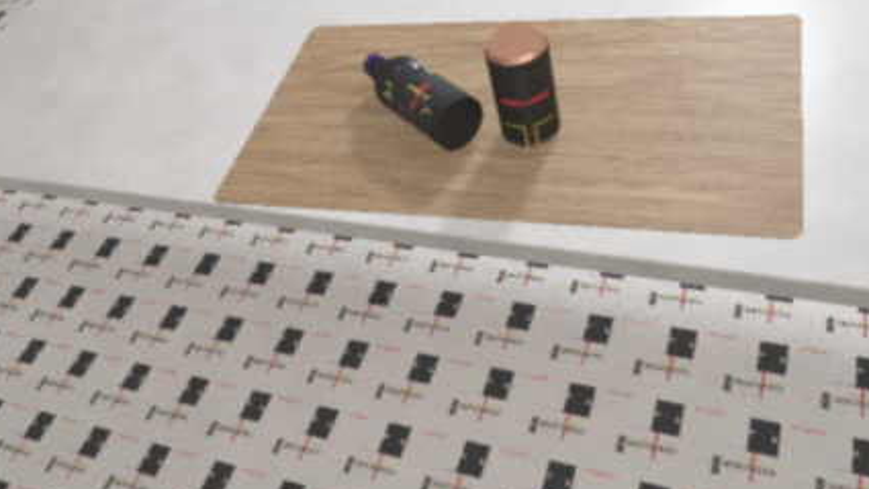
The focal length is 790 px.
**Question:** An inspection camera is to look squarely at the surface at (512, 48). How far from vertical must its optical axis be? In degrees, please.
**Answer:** Approximately 1°.

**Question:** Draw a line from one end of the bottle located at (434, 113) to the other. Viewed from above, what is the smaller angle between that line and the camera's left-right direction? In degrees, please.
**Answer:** Approximately 52°.

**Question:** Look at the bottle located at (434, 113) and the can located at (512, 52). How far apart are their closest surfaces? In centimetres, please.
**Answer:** Approximately 1.7 cm.

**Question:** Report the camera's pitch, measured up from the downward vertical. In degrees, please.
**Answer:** Approximately 42°.

